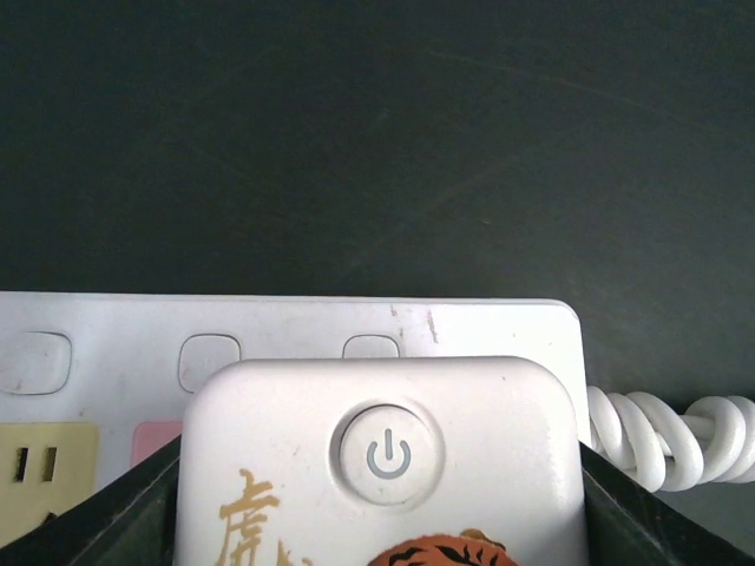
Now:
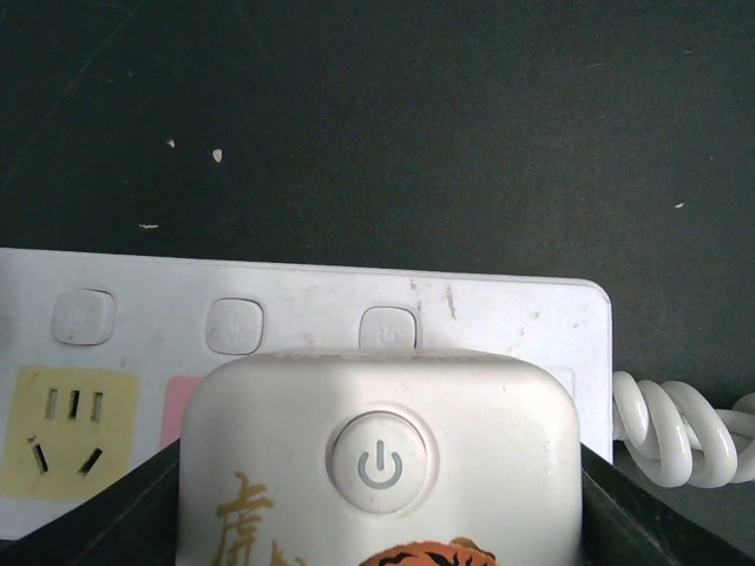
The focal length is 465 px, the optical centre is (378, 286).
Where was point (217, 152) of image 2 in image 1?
hidden
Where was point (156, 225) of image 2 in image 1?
hidden
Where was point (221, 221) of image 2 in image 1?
hidden
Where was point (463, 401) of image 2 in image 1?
moved
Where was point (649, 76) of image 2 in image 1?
out of view
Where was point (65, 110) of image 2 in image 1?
[413, 232]
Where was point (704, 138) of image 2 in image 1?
out of view
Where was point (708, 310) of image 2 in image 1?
out of view
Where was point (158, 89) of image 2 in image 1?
[507, 250]
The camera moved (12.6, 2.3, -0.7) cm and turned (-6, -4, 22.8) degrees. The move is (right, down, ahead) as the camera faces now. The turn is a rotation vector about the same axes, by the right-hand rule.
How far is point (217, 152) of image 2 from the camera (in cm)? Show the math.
In image 1: hidden, so can't triangulate
Depth ≈ 16.4 cm
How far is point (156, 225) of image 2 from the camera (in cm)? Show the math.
In image 1: hidden, so can't triangulate
Depth ≈ 16.1 cm
